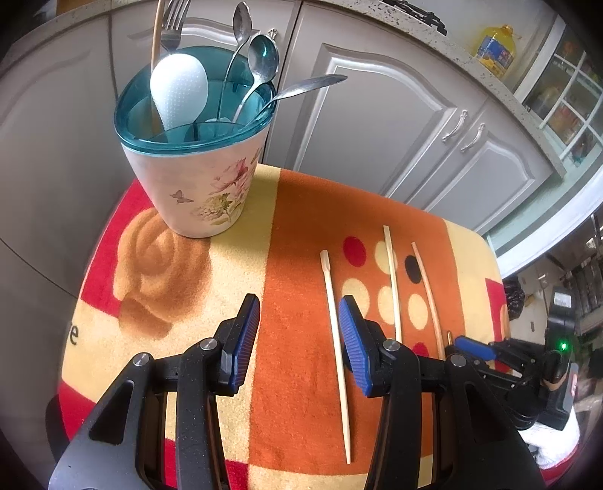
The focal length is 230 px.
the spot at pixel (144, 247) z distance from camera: 7 inches.
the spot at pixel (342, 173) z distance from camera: 24 inches.
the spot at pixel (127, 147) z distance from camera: 4 inches.
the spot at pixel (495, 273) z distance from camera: 12 inches.
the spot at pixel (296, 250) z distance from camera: 9 inches.
